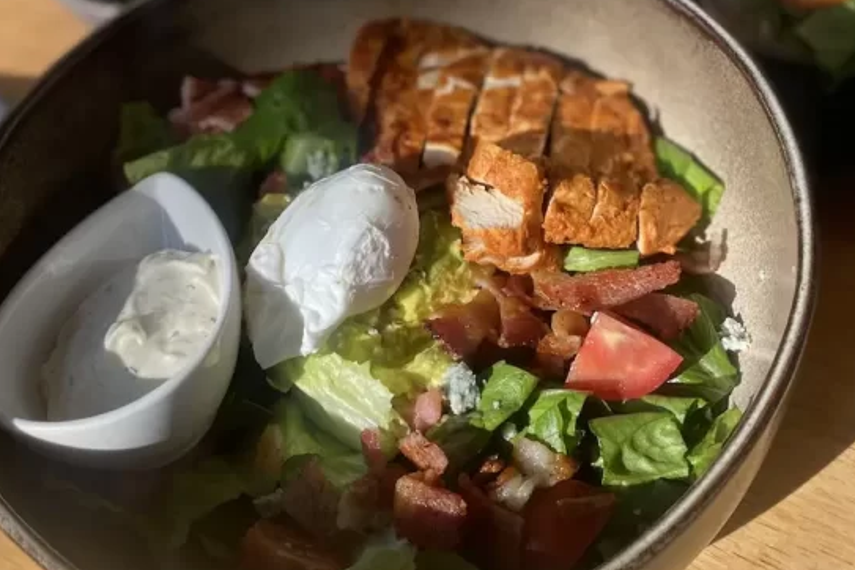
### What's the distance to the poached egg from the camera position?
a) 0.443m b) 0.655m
a

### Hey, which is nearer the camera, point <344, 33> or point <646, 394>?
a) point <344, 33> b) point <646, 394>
b

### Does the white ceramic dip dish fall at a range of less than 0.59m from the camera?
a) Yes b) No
a

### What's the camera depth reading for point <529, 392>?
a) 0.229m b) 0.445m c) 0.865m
b

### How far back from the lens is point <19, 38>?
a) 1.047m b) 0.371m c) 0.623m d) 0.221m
c

